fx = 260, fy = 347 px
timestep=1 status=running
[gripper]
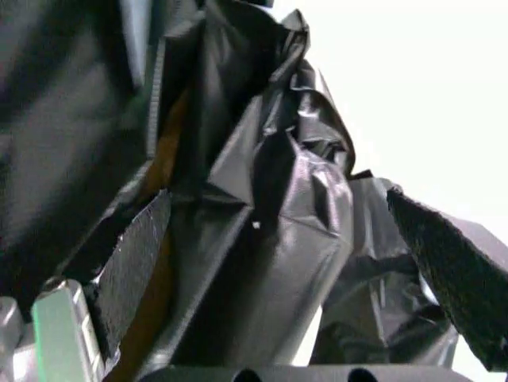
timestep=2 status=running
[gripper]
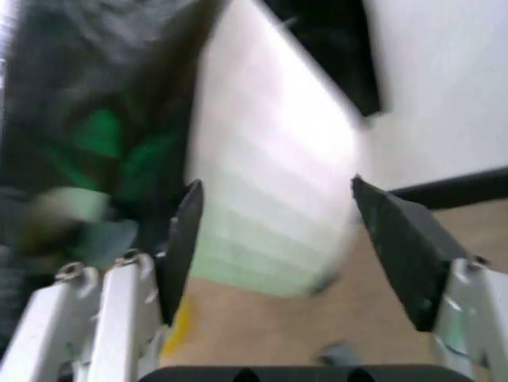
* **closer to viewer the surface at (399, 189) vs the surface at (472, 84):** the surface at (472, 84)
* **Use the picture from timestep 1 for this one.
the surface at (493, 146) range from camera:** 0.434 meters
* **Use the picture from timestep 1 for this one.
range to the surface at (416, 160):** 0.466 meters
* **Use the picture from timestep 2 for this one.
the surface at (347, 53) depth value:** 0.382 meters
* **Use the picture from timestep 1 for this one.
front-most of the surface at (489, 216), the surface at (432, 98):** the surface at (489, 216)
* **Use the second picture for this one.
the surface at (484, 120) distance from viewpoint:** 0.412 meters
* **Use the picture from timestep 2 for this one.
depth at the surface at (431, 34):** 0.383 meters
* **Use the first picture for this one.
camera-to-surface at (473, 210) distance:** 0.422 meters
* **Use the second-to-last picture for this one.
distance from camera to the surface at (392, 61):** 0.521 meters
